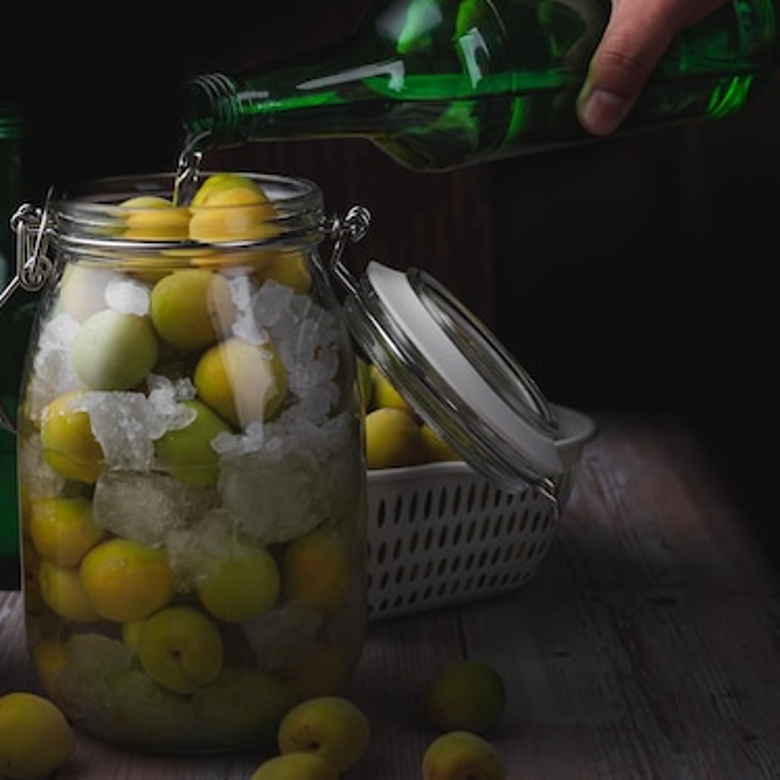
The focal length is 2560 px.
Input: Camera distance of pixel <425, 38>, in cm?
Output: 97.2 cm
Input: is pixel <57, 504> closer than 60 cm to the camera
(Y/N)
Output: N
Input: The large glass jar located at <188, 462> is how far from pixel <425, 38>, in cm?
Output: 21.1 cm
Input: Judge whether the green glass bottle located at <479, 73> lies more than 200 cm away from the camera. (Y/N)
Output: N
